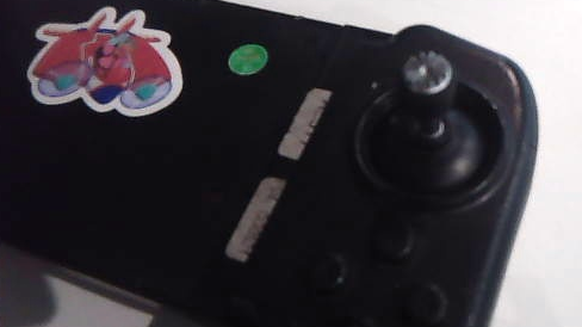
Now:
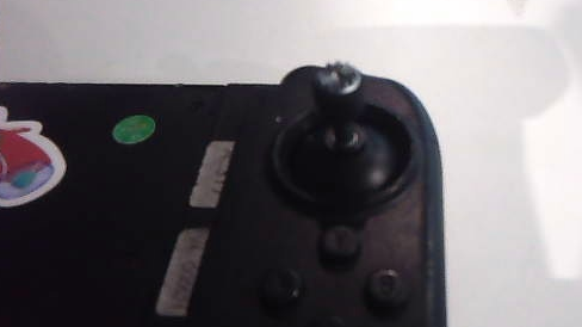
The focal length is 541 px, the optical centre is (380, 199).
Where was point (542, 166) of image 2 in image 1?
out of view
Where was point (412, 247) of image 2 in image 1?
moved
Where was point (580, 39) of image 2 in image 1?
out of view
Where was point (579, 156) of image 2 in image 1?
out of view
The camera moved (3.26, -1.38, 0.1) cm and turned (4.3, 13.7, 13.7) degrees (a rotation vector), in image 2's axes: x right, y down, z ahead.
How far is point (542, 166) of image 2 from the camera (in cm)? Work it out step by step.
Same point in image 1: out of view, so can't triangulate
Estimated depth: about 15.3 cm
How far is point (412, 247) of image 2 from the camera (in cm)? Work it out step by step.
Same point in image 1: it moved, so can't triangulate
Estimated depth: about 9.8 cm
